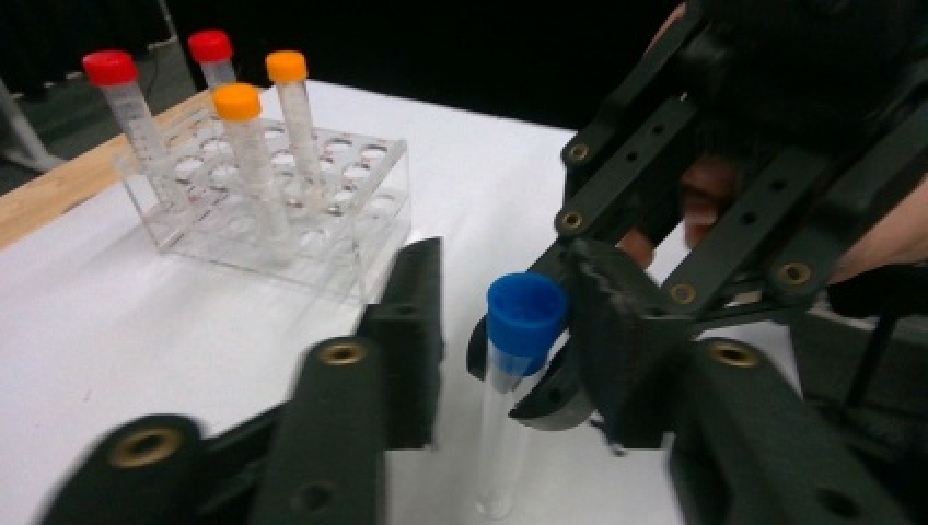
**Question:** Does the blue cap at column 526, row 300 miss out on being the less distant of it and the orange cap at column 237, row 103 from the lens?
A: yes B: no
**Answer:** B

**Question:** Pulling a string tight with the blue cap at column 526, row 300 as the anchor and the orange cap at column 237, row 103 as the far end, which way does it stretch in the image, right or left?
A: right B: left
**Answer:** B

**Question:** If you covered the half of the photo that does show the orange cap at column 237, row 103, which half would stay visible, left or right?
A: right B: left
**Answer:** A

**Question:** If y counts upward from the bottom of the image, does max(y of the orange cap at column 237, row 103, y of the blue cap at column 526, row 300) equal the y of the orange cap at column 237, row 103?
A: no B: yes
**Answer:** B

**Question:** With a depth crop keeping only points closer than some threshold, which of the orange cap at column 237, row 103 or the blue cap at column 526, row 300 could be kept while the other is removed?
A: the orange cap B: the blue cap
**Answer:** B

